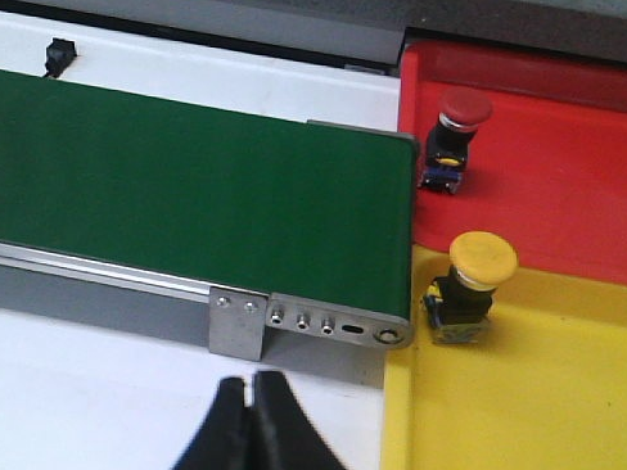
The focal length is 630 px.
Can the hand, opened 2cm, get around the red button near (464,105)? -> Nope.
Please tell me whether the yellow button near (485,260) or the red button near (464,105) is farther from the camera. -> red button
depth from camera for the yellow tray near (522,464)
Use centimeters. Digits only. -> 36.2
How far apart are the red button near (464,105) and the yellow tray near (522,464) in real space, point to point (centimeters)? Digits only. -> 23.9
